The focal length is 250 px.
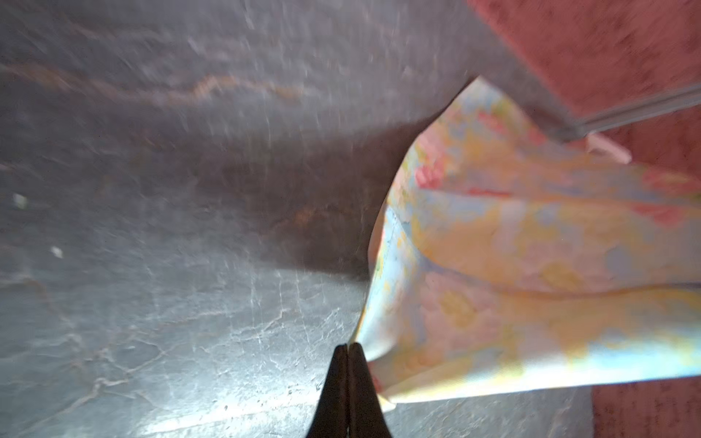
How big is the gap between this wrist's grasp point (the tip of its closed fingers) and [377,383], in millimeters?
69

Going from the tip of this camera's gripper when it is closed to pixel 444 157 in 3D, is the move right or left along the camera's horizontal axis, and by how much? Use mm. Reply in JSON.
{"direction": "right", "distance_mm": 120}

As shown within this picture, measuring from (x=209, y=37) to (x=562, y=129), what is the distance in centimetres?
69.6

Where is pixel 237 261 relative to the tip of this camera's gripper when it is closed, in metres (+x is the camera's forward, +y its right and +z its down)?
(0.087, -0.081, -0.020)

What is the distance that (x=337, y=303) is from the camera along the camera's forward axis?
0.734ft

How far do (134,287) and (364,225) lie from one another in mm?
178

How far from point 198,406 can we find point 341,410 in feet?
0.507

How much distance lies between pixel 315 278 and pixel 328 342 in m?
0.055

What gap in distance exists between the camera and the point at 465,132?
33.7cm

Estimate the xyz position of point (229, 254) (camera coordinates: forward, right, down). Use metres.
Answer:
(0.179, -0.086, 0.025)

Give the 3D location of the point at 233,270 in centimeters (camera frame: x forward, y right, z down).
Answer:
(18.0, -8.4, 3.6)

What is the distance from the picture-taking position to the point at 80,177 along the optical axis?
141 millimetres

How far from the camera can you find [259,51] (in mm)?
201

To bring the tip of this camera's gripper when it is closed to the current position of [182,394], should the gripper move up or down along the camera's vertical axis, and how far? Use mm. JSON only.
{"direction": "down", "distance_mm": 57}

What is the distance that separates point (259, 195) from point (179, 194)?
0.052m

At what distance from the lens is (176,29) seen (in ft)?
0.563

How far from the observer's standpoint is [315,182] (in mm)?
220

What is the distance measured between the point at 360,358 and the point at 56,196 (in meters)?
0.182

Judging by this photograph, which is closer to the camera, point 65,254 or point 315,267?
point 65,254

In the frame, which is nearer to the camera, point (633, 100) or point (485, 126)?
point (485, 126)

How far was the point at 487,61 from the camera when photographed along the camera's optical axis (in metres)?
0.398

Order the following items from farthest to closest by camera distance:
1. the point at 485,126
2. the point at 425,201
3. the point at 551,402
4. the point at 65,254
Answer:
1. the point at 551,402
2. the point at 485,126
3. the point at 425,201
4. the point at 65,254

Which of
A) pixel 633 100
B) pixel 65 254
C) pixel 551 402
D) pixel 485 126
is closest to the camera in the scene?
pixel 65 254

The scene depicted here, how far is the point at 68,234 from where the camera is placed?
137 millimetres

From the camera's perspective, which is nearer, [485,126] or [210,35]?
[210,35]

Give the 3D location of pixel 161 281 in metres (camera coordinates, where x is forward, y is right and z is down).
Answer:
(0.157, -0.119, 0.038)

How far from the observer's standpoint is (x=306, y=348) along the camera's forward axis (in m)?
0.205
